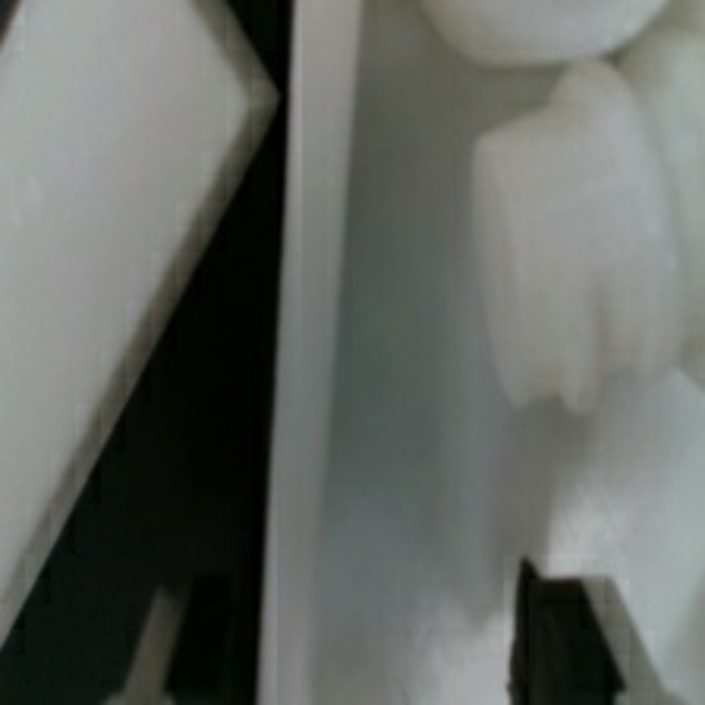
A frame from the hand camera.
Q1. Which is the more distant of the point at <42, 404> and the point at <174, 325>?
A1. point at <174, 325>

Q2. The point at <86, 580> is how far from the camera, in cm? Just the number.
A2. 9.5

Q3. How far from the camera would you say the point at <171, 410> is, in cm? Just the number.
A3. 9.0

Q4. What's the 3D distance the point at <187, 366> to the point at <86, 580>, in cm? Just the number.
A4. 3.1

